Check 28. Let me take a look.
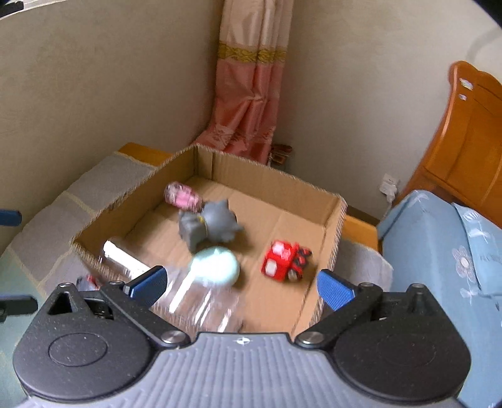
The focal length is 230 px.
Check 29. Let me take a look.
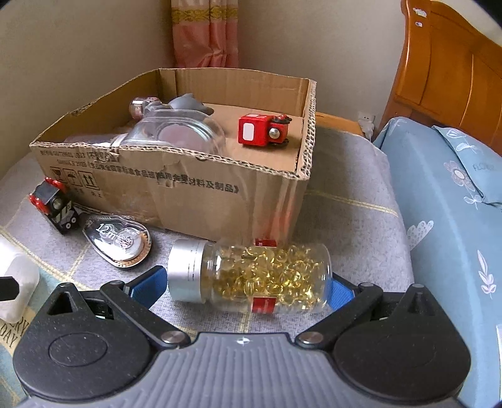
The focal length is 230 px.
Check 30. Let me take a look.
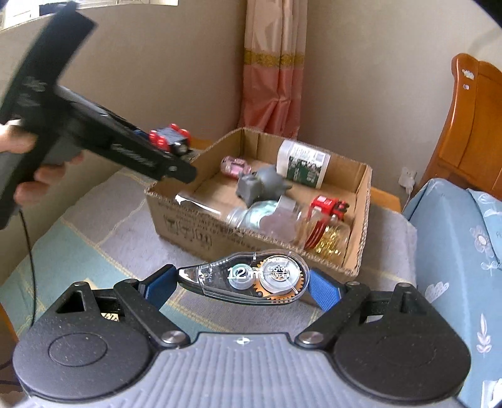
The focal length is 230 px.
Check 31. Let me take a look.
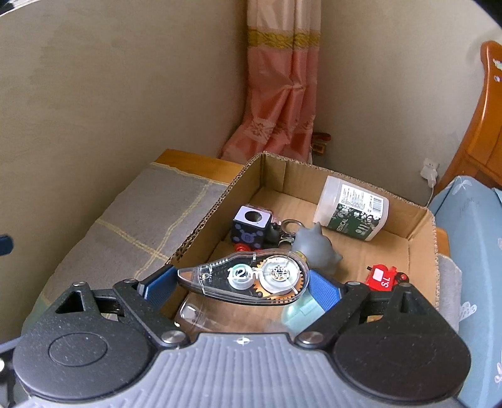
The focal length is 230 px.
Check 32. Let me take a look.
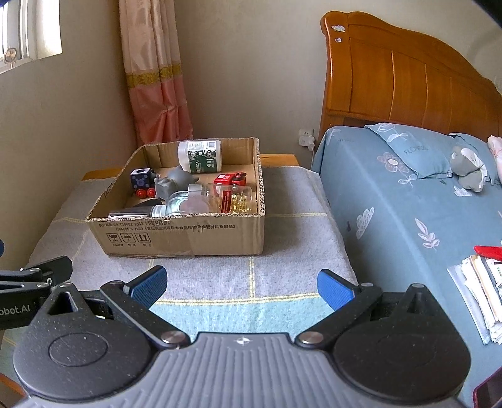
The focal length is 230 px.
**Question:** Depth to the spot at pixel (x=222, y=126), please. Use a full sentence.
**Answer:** The camera sees the spot at pixel (x=222, y=126) at a depth of 1232 mm.

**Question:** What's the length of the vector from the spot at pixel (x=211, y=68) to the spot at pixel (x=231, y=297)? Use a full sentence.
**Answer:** The spot at pixel (x=211, y=68) and the spot at pixel (x=231, y=297) are 1127 mm apart.

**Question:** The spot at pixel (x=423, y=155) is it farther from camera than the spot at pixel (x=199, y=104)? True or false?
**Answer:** false

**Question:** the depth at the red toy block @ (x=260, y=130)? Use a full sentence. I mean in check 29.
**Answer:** The depth of the red toy block @ (x=260, y=130) is 220 mm.

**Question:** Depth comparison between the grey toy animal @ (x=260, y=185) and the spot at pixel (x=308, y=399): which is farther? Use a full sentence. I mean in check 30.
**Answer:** Comparing how far the grey toy animal @ (x=260, y=185) and the spot at pixel (x=308, y=399) are from the camera, the farther is the grey toy animal @ (x=260, y=185).

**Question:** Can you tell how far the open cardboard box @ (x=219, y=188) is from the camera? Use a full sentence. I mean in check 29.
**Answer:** The distance from the camera to the open cardboard box @ (x=219, y=188) comes out to 132 mm.

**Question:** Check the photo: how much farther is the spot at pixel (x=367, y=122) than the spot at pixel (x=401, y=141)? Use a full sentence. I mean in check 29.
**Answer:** The front-to-back separation from the spot at pixel (x=401, y=141) back to the spot at pixel (x=367, y=122) is 319 mm.

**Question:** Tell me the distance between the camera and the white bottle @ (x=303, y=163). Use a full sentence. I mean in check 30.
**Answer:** By my estimate, the white bottle @ (x=303, y=163) is 360 mm from the camera.

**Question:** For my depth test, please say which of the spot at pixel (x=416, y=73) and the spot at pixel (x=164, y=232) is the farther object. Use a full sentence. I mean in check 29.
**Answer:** Between the spot at pixel (x=416, y=73) and the spot at pixel (x=164, y=232), the one lying at greater depth is the spot at pixel (x=416, y=73).

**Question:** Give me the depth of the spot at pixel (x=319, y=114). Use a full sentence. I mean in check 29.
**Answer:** The spot at pixel (x=319, y=114) sits 366 mm from the camera.

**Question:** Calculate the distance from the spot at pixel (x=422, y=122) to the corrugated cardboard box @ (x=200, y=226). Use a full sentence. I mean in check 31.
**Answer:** As the crow flies, the spot at pixel (x=422, y=122) to the corrugated cardboard box @ (x=200, y=226) is 1060 mm.

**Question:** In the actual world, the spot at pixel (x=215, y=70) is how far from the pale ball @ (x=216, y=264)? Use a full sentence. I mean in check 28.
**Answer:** The vector from the spot at pixel (x=215, y=70) to the pale ball @ (x=216, y=264) has a length of 806 mm.

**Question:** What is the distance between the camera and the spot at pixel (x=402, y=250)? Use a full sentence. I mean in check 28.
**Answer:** The camera sees the spot at pixel (x=402, y=250) at a depth of 708 mm.

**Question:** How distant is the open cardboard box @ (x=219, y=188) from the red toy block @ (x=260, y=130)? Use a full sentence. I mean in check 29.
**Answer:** As the crow flies, the red toy block @ (x=260, y=130) to the open cardboard box @ (x=219, y=188) is 116 mm.

